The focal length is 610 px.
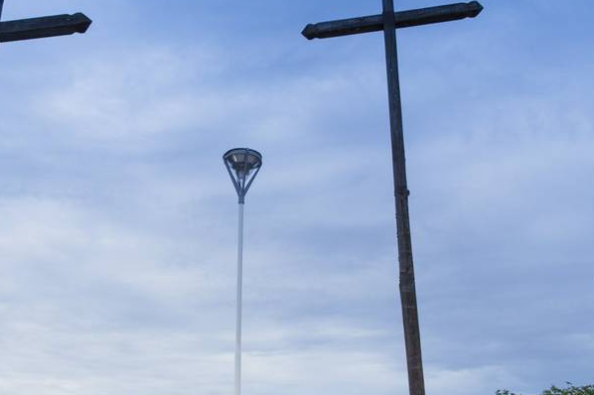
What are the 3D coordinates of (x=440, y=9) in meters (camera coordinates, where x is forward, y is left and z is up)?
(9.22, -2.05, 2.73)

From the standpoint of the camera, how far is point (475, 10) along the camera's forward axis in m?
9.33

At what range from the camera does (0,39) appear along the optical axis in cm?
838

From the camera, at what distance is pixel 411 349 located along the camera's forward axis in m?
6.71

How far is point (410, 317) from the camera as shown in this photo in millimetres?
6861

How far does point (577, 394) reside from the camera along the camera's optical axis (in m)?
17.2

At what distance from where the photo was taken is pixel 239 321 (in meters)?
6.93

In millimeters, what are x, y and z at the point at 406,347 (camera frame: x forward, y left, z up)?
(6745, -1168, -1629)

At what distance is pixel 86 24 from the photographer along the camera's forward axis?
863 centimetres

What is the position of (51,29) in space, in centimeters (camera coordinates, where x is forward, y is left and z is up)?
(851, 352, 241)

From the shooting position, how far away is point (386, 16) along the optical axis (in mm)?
8922

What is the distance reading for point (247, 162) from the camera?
779 cm
